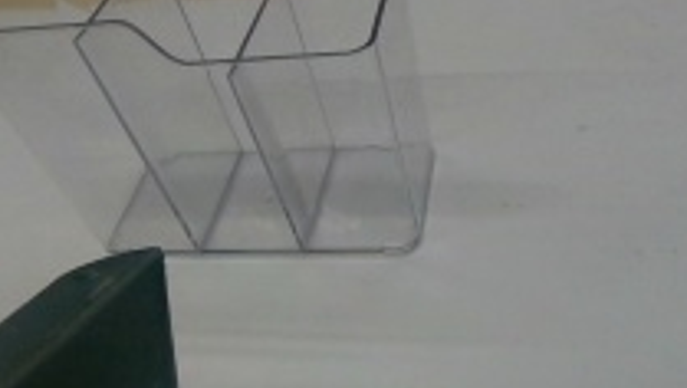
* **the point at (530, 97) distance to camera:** 0.30m
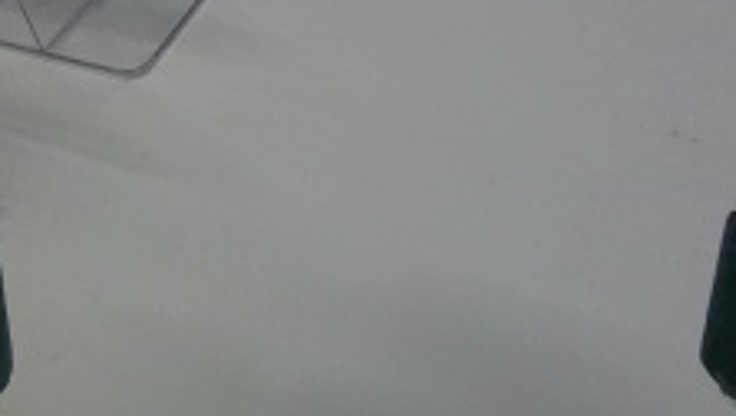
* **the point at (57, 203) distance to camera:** 0.21m
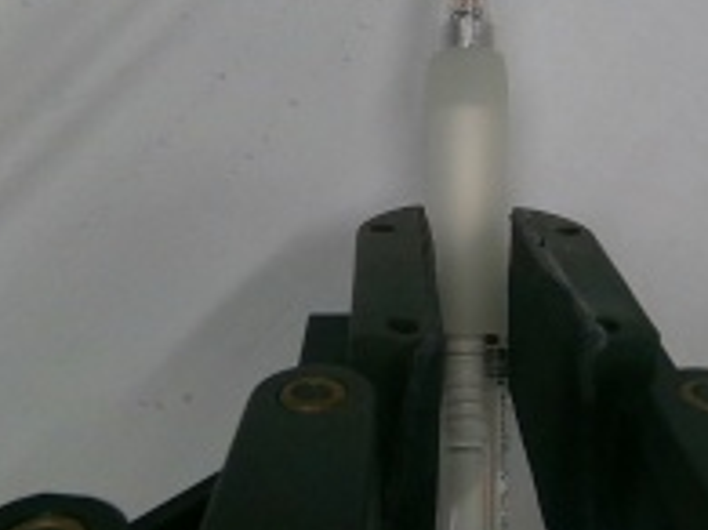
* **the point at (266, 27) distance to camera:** 0.12m
